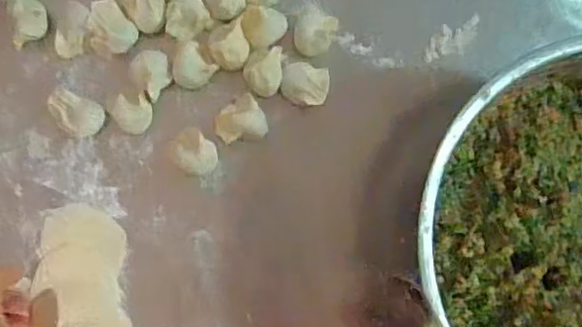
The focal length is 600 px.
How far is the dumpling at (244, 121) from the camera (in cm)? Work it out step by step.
Edges: (217, 135), (261, 108)
Real size ≈ 4.1 cm
Size in the image = √((261 − 217)² + (135 − 108)²) = 52 px
Depth = focal length × real size / size in the image = 600 × 4.1 / 52 = 47.3 cm
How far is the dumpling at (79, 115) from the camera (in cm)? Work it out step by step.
Edges: (46, 99), (103, 125)
Real size ≈ 4.9 cm
Size in the image = √((103 − 46)² + (125 − 99)²) = 63 px
Depth = focal length × real size / size in the image = 600 × 4.9 / 63 = 46.7 cm
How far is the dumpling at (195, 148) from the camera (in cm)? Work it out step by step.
Edges: (194, 127), (194, 175)
Real size ≈ 3.8 cm
Size in the image = 175 − 127 = 48 px
Depth = focal length × real size / size in the image = 600 × 3.8 / 48 = 47.5 cm
